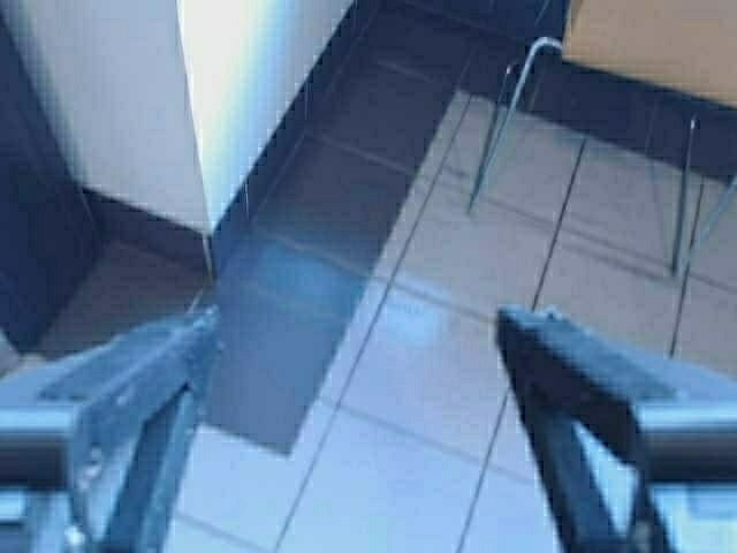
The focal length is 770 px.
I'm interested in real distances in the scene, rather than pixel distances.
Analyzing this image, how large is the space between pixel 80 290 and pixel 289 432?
0.464 meters

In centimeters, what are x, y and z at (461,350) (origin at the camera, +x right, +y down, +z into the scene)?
(17.2, 10.6, 141.5)

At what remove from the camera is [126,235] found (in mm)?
1373

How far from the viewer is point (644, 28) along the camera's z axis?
1.083 meters

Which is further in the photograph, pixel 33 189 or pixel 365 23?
pixel 365 23

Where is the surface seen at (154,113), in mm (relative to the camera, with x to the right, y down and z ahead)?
(-293, -247, 1041)

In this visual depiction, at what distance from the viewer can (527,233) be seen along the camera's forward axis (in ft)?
5.055

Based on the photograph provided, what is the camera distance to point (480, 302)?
4.781 feet

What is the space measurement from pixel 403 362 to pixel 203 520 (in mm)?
442

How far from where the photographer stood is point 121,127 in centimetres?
109.5

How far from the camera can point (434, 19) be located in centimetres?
176.2

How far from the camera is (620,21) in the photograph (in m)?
1.086

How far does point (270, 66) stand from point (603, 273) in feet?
2.502

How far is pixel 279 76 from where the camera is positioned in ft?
4.208

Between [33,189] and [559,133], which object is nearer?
[33,189]

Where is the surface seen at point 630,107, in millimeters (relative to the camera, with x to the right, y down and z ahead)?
(583, -415, 1695)

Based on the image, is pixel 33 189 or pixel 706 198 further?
pixel 706 198

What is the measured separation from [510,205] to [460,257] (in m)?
0.172

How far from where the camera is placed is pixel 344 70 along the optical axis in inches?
66.20

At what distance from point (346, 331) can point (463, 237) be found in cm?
31.4

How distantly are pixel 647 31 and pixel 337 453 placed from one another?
2.699 feet
